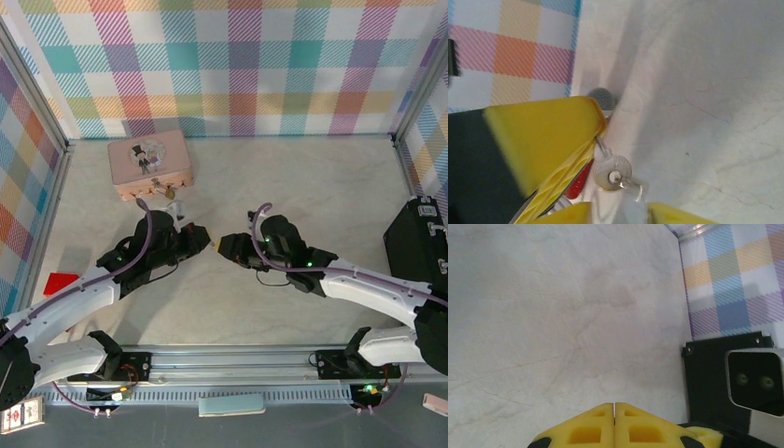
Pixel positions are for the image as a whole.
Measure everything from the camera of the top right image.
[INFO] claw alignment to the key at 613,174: Left by 0.002 m, then up by 0.004 m.
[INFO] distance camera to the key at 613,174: 0.107 m.
